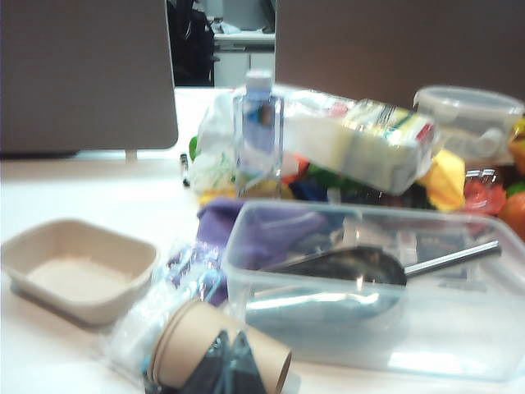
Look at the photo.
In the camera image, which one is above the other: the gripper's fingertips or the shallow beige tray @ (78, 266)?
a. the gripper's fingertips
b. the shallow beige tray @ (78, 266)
b
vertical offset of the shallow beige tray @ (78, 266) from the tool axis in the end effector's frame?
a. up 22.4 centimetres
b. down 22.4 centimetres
b
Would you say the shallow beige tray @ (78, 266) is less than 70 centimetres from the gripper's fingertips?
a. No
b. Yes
b
